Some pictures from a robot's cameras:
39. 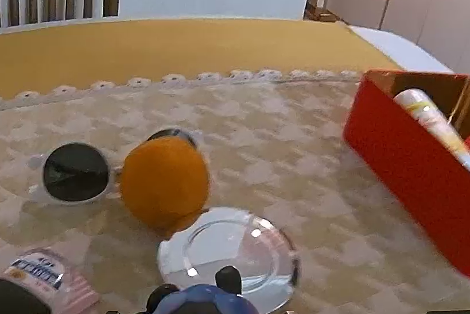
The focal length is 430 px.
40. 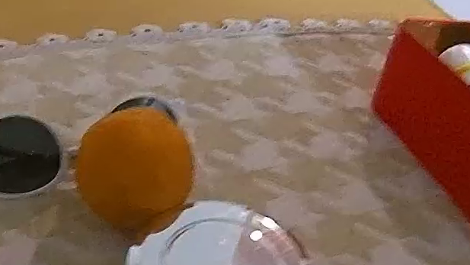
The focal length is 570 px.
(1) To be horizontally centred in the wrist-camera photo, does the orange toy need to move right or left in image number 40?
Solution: Right.
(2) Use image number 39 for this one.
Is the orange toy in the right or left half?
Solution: Left.
